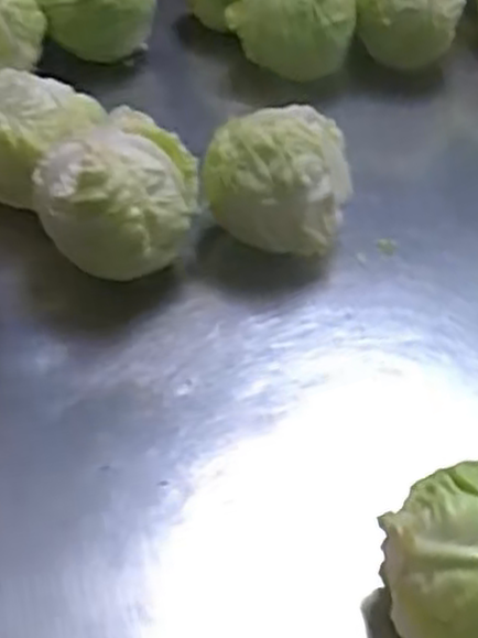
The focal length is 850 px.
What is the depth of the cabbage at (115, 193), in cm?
64.2
